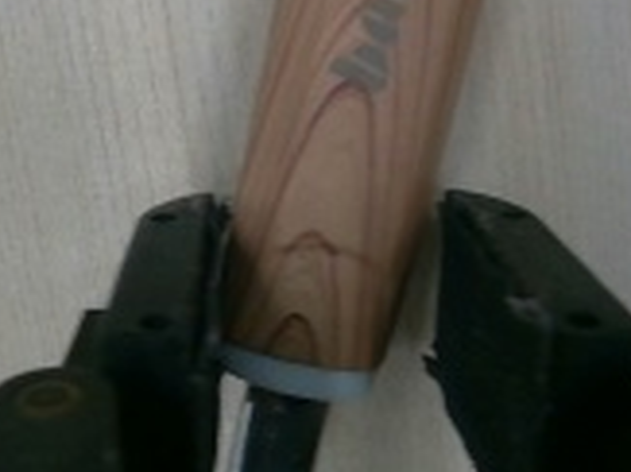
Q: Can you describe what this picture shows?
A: A close-up of a wood-grain object with grey markings and a pale band at its end, lying between two black gripper jaws over a pale, streaked surface.
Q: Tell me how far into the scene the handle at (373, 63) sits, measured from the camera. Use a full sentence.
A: Measured from the camera, the handle at (373, 63) is 8.6 cm away.
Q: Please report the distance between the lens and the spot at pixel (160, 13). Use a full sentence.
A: The z-distance from the camera to the spot at pixel (160, 13) is 11.1 cm.
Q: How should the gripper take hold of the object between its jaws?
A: Close the jaws evenly on its two long sides with a gentle, steady grip.
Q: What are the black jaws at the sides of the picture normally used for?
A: They are used to grasp and hold objects.
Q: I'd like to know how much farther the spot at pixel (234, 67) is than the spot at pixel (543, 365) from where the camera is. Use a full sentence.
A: The spot at pixel (234, 67) is more remote from the camera than the spot at pixel (543, 365) by 3.9 cm.
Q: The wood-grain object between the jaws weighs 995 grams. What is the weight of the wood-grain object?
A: 995 grams
